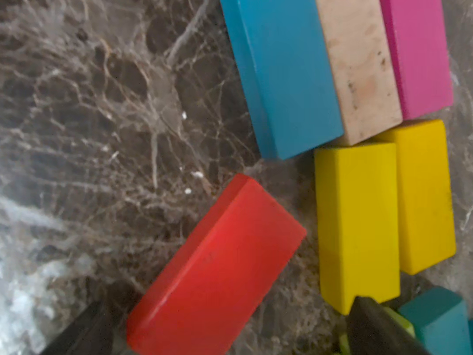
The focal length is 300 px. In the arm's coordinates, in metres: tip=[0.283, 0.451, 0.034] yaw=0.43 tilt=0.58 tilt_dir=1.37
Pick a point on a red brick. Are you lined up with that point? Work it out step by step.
Red brick: pixel (215, 281)
Going straight down, the gripper lands at: (232, 312)
Offset right in the picture ~ -0.006 m
Offset up in the picture ~ 0.011 m
Picture right, in the arm's axes = (cos(yaw), sin(yaw)) = (cos(0.43), sin(0.43)) = (0.909, 0.417)
Picture up, in the arm's axes = (-sin(yaw), cos(yaw)) = (-0.417, 0.909)
Move = offset right * picture right + offset up * picture up = -0.006 * (0.909, 0.417) + 0.011 * (-0.417, 0.909) = (-0.010, 0.007) m
New position = tip + move = (0.283, 0.451) + (-0.010, 0.007) = (0.273, 0.458) m
Length of the move = sqrt((-0.010)**2 + 0.007**2) = 0.012 m
Lined up (within 0.02 m)? 0.012 < 0.02, so yes
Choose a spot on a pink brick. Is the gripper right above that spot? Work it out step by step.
Pink brick: pixel (413, 32)
Going straight down, the gripper lands at: (232, 312)
Offset right in the picture ~ 0.078 m
Offset up in the picture ~ 0.093 m
Picture right, in the arm's axes = (cos(yaw), sin(yaw)) = (cos(0.43), sin(0.43)) = (0.909, 0.417)
Picture up, in the arm's axes = (-sin(yaw), cos(yaw)) = (-0.417, 0.909)
Move = offset right * picture right + offset up * picture up = 0.078 * (0.909, 0.417) + 0.093 * (-0.417, 0.909) = (0.032, 0.117) m
New position = tip + move = (0.283, 0.451) + (0.032, 0.117) = (0.315, 0.568) m
Length of the move = sqrt(0.032**2 + 0.117**2) = 0.121 m
Lined up (within 0.02 m)? 0.121 >= 0.02, so no
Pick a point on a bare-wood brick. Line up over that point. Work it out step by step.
Bare-wood brick: pixel (356, 51)
Going straight down, the gripper lands at: (232, 312)
Offset right in the picture ~ 0.049 m
Offset up in the picture ~ 0.083 m
Picture right, in the arm's axes = (cos(yaw), sin(yaw)) = (cos(0.43), sin(0.43)) = (0.909, 0.417)
Picture up, in the arm's axes = (-sin(yaw), cos(yaw)) = (-0.417, 0.909)
Move = offset right * picture right + offset up * picture up = 0.049 * (0.909, 0.417) + 0.083 * (-0.417, 0.909) = (0.010, 0.096) m
New position = tip + move = (0.283, 0.451) + (0.010, 0.096) = (0.293, 0.547) m
Length of the move = sqrt(0.010**2 + 0.096**2) = 0.097 m
Lined up to begin with (within 0.02 m)? 0.097 >= 0.02, so no
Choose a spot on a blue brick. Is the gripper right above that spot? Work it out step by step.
Blue brick: pixel (281, 61)
Going straight down, the gripper lands at: (232, 312)
Offset right in the picture ~ 0.018 m
Offset up in the picture ~ 0.077 m
Picture right, in the arm's axes = (cos(yaw), sin(yaw)) = (cos(0.43), sin(0.43)) = (0.909, 0.417)
Picture up, in the arm's axes = (-sin(yaw), cos(yaw)) = (-0.417, 0.909)
Move = offset right * picture right + offset up * picture up = 0.018 * (0.909, 0.417) + 0.077 * (-0.417, 0.909) = (-0.016, 0.077) m
New position = tip + move = (0.283, 0.451) + (-0.016, 0.077) = (0.267, 0.528) m
Length of the move = sqrt((-0.016)**2 + 0.077**2) = 0.079 m
Lined up (within 0.02 m)? 0.079 >= 0.02, so no
